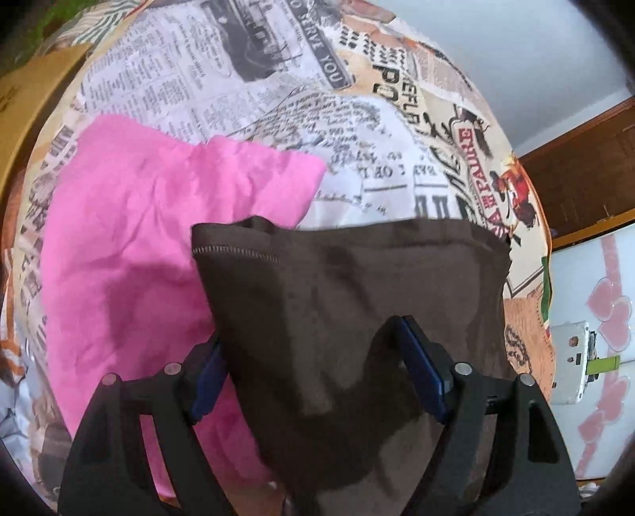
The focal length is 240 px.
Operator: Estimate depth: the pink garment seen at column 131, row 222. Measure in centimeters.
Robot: Somewhere near 10.6 cm.
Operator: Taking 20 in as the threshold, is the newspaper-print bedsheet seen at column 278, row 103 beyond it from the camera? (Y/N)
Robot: N
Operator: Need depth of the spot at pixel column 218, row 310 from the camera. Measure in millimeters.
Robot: It's roughly 94 mm from the lens.
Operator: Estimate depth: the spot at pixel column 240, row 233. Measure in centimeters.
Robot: The camera is 9.6 cm from the spot at pixel column 240, row 233.
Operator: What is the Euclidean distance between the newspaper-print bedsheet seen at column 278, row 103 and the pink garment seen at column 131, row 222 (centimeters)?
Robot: Straight line: 19.5 cm.
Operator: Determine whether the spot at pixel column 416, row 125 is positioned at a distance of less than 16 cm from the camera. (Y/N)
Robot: N
